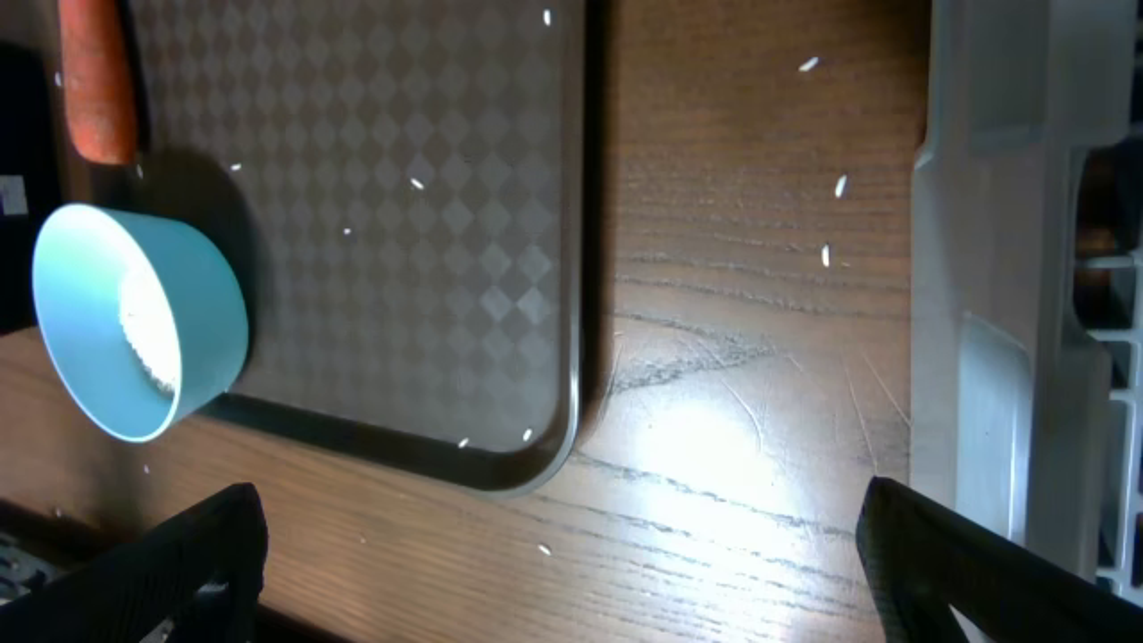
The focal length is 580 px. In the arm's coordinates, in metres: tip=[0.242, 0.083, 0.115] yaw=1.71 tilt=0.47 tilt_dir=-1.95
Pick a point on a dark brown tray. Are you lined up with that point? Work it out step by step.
Dark brown tray: pixel (363, 133)
Where the gripper would land: (712, 350)
Offset right in the image ≈ -0.152 m
Offset up in the image ≈ 0.082 m
Image right, in the arm's axes = (cos(yaw), sin(yaw)) = (cos(1.71), sin(1.71)) = (-0.139, 0.990)
Image up, in the arm's axes = (-sin(yaw), cos(yaw)) = (-0.990, -0.139)
Move = offset right * image right + offset up * image up = -0.152 * (-0.139, 0.990) + 0.082 * (-0.990, -0.139) = (-0.060, -0.162) m
Goal = tip + move = (0.242, 0.083) + (-0.060, -0.162) = (0.182, -0.079) m
Distance to move = sqrt((-0.060)^2 + (-0.162)^2) = 0.173 m
Lined up (within 0.02 m)? 0.173 >= 0.02, so no
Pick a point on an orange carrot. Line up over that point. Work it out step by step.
Orange carrot: pixel (97, 77)
Where the gripper would land: (712, 350)
Offset right in the image ≈ -0.306 m
Offset up in the image ≈ 0.115 m
Image right, in the arm's axes = (cos(yaw), sin(yaw)) = (cos(1.71), sin(1.71)) = (-0.139, 0.990)
Image up, in the arm's axes = (-sin(yaw), cos(yaw)) = (-0.990, -0.139)
Move = offset right * image right + offset up * image up = -0.306 * (-0.139, 0.990) + 0.115 * (-0.990, -0.139) = (-0.071, -0.319) m
Goal = tip + move = (0.242, 0.083) + (-0.071, -0.319) = (0.171, -0.236) m
Distance to move = sqrt((-0.071)^2 + (-0.319)^2) = 0.327 m
Already lined up (within 0.02 m)? 0.327 >= 0.02, so no
